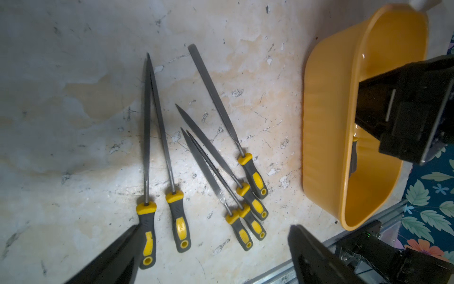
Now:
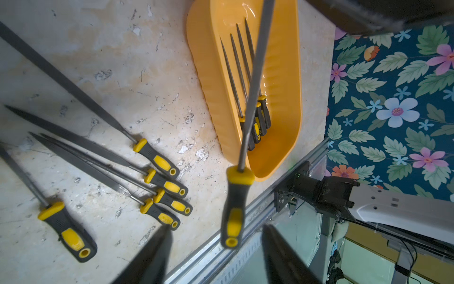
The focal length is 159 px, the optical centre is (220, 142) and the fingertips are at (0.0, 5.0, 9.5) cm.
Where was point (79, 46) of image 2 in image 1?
[230, 67]
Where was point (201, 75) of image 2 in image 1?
[308, 105]
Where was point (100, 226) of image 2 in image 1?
[194, 222]
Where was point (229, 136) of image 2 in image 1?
[323, 172]
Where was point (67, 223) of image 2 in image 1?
[181, 211]
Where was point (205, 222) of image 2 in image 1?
[268, 253]
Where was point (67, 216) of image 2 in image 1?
[182, 205]
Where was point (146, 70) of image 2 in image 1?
[266, 94]
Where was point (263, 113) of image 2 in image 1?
[353, 154]
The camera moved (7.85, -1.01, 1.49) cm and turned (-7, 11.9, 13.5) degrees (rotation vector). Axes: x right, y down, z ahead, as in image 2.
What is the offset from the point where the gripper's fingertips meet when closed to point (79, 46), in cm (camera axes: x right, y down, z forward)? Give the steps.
Same point in image 1: (230, 67)
Lens distortion: small
Without the rotation = (230, 67) rotated by (7, -11.9, -13.5) degrees = (175, 44)
Parallax in x = 175 − 79 = 96 px
Pixels from centre = 175 − 220 = -45 px
Depth = (focal length × move right − pixels from centre × move ahead) ÷ parallax = (159 × 7.85 − (-45) × 1.49) ÷ 96 = (1248.15 − (-67.05)) ÷ 96 = 1315.2 ÷ 96 = 13.7 cm
Right of the camera ≈ -12.2 cm
Down from the camera ≈ -7.8 cm
Offset = (right, down, depth) − fingertips = (-12.2, -7.8, 13.7) − (0.0, 5.0, 9.5) = (-12.2, -12.8, 4.2) cm
Between the fingers? no
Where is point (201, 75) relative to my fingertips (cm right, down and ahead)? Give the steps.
Same point in image 1: (308, 105)
Lens distortion: small
Without the rotation = (308, 105) rotated by (7, -11.9, -13.5) degrees = (259, 73)
Parallax in x = 259 − 201 = 58 px
Pixels from centre = 259 − 220 = 39 px
Depth = (focal length × move right − pixels from centre × move ahead) ÷ parallax = (159 × 7.85 − 39 × 1.49) ÷ 58 = (1248.15 − 58.11) ÷ 58 = 1190.04 ÷ 58 = 20.5 cm
Right of the camera ≈ -2.5 cm
Down from the camera ≈ -8.1 cm
Offset = (right, down, depth) − fingertips = (-2.5, -8.1, 20.5) − (0.0, 5.0, 9.5) = (-2.5, -13.1, 11.0) cm
Between the fingers? no
